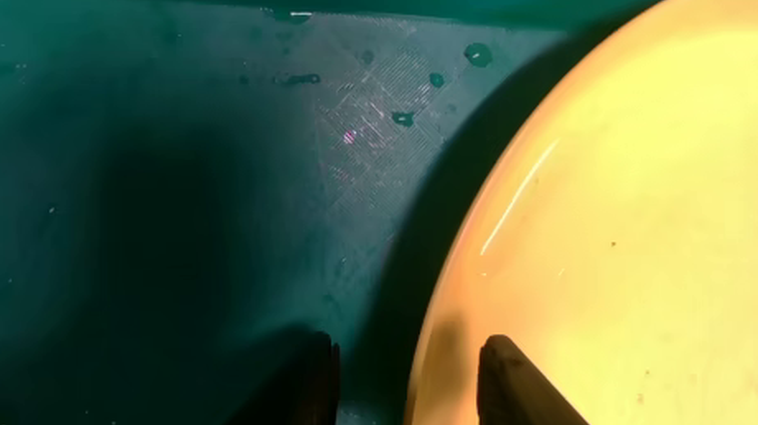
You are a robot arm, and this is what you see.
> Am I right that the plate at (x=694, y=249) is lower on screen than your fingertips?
no
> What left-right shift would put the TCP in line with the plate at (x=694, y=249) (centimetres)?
6.5 to the right
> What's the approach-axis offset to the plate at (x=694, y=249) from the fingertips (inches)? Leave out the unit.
1.2
